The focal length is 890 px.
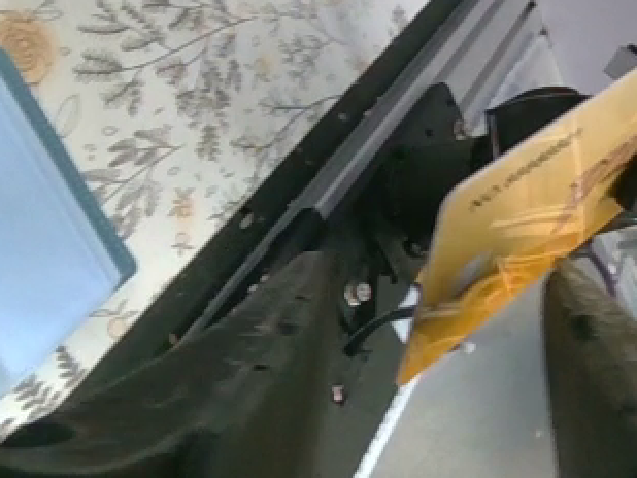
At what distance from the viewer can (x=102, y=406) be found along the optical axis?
0.292 feet

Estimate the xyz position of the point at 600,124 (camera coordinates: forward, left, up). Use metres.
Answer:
(0.146, -0.049, 0.020)

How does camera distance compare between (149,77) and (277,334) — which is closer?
(277,334)

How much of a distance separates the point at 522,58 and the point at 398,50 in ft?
0.610

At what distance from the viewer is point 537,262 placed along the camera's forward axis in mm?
155

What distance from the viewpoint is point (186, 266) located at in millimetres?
410

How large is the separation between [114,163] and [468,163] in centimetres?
20.1

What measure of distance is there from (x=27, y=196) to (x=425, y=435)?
29.2 cm

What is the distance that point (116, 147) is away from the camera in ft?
1.267

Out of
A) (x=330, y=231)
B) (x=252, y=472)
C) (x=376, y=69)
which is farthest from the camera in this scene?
(x=376, y=69)

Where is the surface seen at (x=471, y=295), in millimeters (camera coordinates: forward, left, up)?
(150, -26, -10)

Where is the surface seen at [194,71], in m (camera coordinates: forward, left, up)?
(0.427, 0.057, 0.080)

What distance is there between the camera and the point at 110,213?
38.0 cm

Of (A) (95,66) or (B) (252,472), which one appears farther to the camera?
(A) (95,66)

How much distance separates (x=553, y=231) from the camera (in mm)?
152

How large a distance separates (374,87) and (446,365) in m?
0.180

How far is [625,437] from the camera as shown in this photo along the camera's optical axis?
7.4cm

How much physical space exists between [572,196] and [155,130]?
0.280 meters

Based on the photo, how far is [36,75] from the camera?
0.359 metres

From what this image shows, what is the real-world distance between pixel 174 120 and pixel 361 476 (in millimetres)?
212

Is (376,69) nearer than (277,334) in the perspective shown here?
No

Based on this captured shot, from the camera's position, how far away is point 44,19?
1.199ft

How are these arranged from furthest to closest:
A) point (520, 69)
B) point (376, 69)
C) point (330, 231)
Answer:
point (520, 69)
point (376, 69)
point (330, 231)
